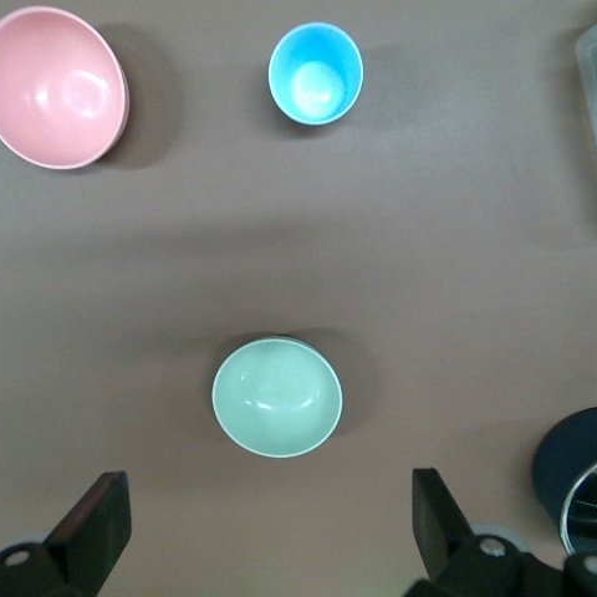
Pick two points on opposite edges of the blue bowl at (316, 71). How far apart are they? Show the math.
True size ≈ 8.0 cm
Edges: (269, 74), (362, 74)
Size in pixels = 362 − 269 = 93 px
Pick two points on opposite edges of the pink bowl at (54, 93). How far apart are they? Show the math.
True size ≈ 13.4 cm
Edges: (0, 138), (101, 37)
Size in pixels = √((101 − 0)² + (138 − 37)²) = 143 px
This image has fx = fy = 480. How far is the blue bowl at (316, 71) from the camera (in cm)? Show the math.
Depth = focal length × true size / size in pixels = 480 × 8.0 / 93 = 41.3 cm
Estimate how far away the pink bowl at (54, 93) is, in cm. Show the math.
Depth = focal length × true size / size in pixels = 480 × 13.4 / 143 = 45.0 cm
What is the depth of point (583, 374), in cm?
52.6
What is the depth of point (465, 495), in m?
0.575
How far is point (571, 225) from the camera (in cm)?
48.4
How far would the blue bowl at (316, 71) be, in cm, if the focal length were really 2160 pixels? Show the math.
Depth = focal length × true size / size in pixels = 2160 × 8.0 / 93 = 185.8 cm
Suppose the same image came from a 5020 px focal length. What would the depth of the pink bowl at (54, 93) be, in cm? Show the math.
Depth = focal length × true size / size in pixels = 5020 × 13.4 / 143 = 470.4 cm
